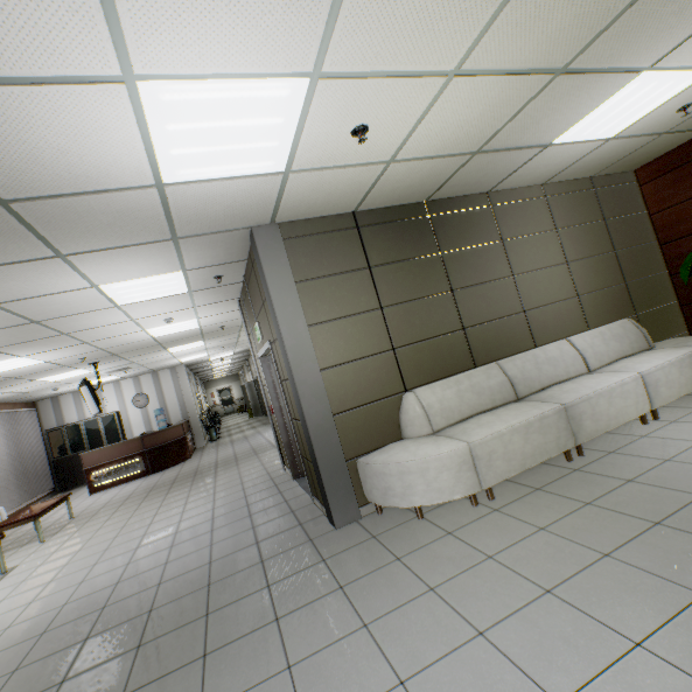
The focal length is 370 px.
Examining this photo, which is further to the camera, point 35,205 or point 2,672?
point 2,672

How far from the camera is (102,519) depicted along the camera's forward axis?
23.3ft

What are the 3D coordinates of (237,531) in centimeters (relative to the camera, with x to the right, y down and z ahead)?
(-133, 226, 454)

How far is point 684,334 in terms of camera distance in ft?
19.6

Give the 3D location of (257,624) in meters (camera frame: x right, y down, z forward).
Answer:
(-0.64, 1.98, 2.66)

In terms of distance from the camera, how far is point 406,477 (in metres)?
3.51

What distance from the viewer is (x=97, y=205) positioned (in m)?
2.80

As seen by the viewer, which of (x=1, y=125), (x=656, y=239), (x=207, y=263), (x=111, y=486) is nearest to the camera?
(x=1, y=125)

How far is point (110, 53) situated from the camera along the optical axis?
1.69 m

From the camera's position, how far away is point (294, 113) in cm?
245

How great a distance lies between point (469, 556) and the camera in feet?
9.12

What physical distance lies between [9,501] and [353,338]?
11597mm

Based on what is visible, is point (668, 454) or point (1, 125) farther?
point (668, 454)

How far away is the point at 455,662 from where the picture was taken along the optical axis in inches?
75.9

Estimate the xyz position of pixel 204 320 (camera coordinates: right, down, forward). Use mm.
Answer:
(-2999, -550, 7827)

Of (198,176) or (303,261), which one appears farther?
(303,261)

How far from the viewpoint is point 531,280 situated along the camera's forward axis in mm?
5137

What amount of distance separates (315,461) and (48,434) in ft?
43.2

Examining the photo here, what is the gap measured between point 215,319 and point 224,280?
2.70m

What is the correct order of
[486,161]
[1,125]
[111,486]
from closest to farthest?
[1,125]
[486,161]
[111,486]

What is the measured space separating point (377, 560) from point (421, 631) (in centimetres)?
89

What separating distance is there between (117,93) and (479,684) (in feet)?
11.2

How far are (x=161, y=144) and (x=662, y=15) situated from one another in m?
3.48
